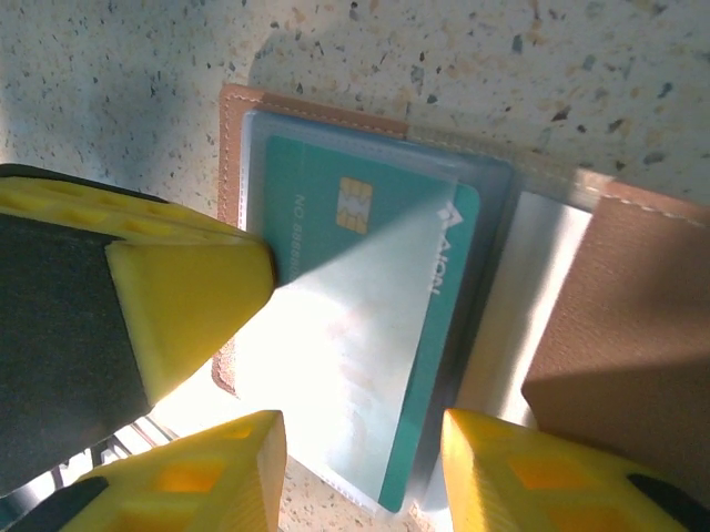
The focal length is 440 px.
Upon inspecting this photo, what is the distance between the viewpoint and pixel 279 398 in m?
0.131

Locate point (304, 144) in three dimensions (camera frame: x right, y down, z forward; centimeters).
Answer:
(-1.2, -2.8, 9.8)

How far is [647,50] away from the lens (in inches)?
2.72

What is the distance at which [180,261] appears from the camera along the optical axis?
8.6cm

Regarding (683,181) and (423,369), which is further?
(423,369)

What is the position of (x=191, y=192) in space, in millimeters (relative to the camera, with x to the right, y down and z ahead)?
(-57, -27, 148)

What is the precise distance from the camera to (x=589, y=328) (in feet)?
0.259

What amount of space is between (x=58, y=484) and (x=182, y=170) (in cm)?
31.2

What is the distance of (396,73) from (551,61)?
0.032 metres

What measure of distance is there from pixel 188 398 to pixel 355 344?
0.123m

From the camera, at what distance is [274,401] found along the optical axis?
0.437ft

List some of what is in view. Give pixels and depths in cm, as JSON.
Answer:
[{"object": "teal credit card", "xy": [377, 255], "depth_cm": 9.3}]

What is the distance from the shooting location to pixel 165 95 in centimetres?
14.2

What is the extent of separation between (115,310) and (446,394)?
0.238 ft

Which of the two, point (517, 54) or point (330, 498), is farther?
point (330, 498)

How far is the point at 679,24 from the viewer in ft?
0.217

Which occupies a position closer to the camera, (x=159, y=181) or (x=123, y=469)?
(x=123, y=469)

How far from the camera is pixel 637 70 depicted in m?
0.071
